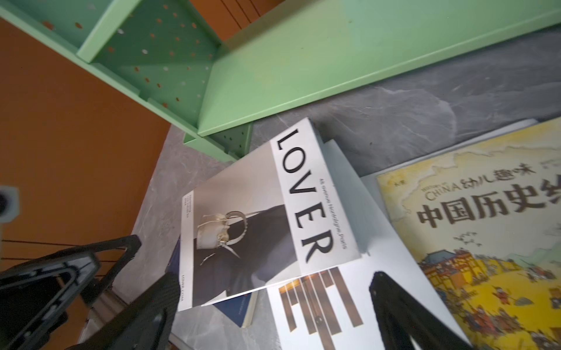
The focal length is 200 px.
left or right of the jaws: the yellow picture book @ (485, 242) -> Right
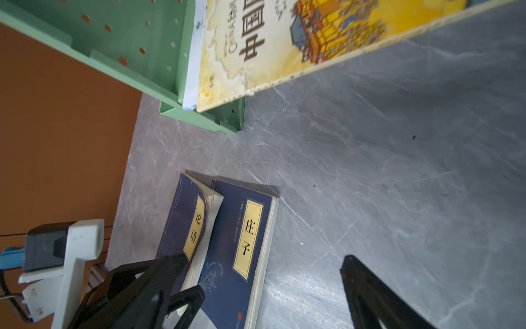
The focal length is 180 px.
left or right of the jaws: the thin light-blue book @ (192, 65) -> Left
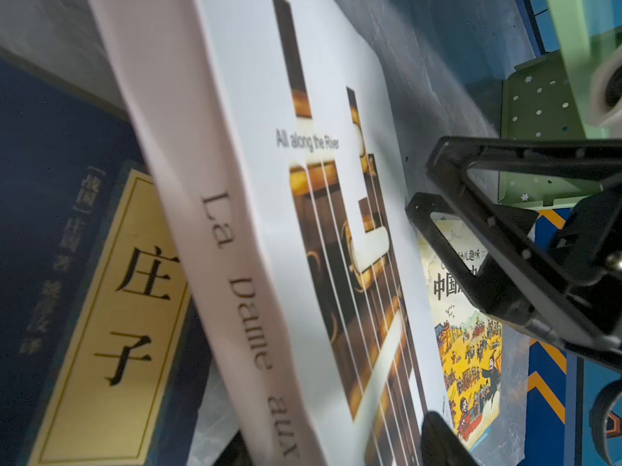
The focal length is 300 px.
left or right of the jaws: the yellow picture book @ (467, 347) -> Right
